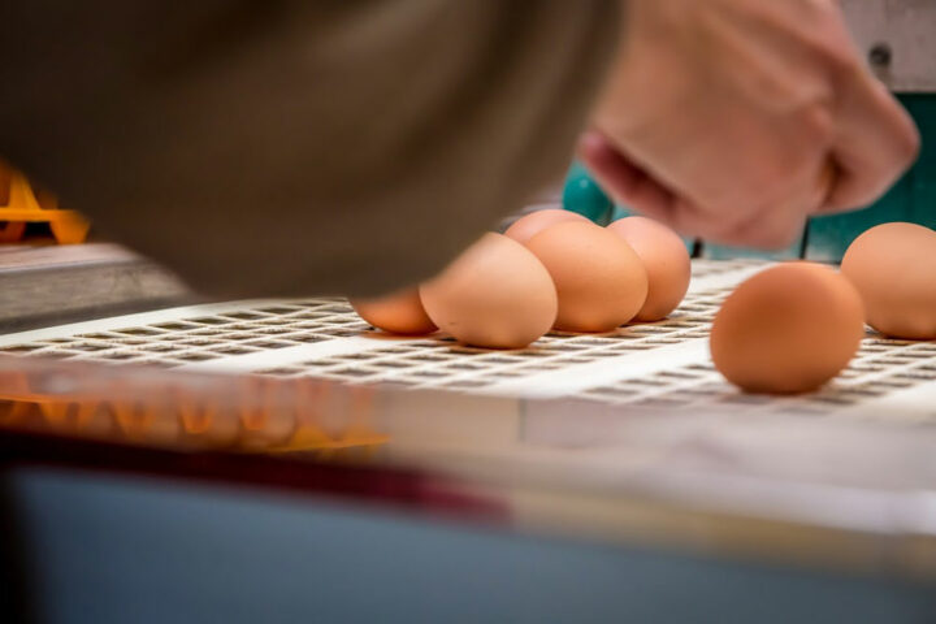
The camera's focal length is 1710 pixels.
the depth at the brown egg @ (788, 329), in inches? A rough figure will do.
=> 22 inches
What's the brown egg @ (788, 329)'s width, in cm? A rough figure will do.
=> 4 centimetres
